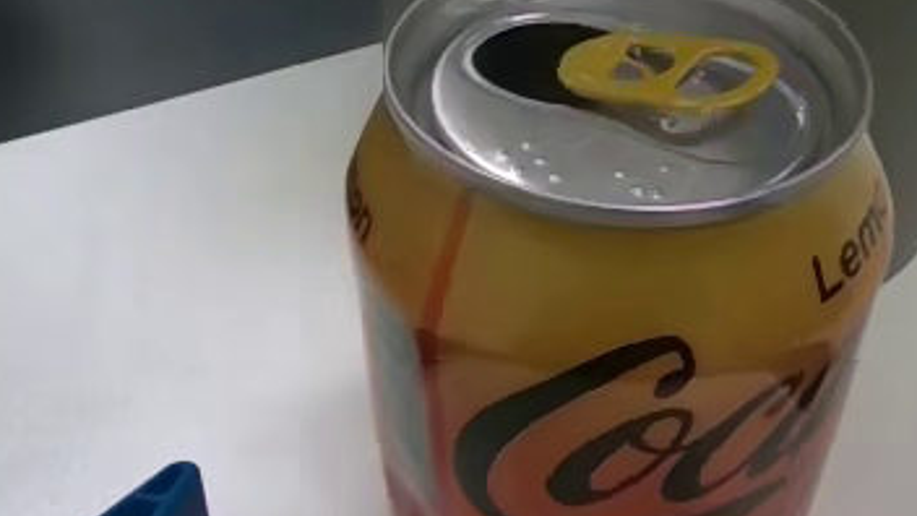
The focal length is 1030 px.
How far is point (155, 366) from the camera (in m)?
0.24
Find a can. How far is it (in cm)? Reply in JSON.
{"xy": [616, 282], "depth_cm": 9.9}
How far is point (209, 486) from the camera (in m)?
0.21
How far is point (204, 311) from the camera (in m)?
0.25
